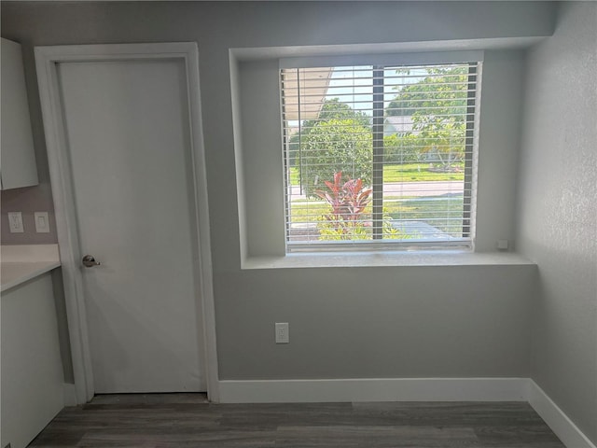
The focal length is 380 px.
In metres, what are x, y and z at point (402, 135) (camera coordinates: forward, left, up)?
(2.39, -0.65, 0.55)

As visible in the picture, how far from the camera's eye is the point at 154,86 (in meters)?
2.15

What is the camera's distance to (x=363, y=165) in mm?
2438

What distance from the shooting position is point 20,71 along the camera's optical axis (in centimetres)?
206

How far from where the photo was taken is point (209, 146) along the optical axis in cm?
212

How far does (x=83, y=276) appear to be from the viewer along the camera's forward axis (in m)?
2.33

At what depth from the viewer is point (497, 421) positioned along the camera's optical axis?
2.13 meters

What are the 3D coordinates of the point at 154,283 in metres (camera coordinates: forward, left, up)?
(2.33, 0.87, -0.36)

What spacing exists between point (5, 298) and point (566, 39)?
3017 mm

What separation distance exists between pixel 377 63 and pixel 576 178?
123 cm

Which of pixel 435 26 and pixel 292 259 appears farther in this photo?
pixel 292 259

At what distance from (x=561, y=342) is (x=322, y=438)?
1.34 m

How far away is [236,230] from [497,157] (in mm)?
1647

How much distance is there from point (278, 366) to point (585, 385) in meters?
1.56

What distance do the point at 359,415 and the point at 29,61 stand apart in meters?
2.68

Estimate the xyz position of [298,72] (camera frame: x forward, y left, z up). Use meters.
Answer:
(2.35, 0.00, 0.93)

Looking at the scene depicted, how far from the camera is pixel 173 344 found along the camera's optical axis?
2.40 metres

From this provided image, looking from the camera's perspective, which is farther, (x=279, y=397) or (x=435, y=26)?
(x=279, y=397)

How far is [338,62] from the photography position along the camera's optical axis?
231cm

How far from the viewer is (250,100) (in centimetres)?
234
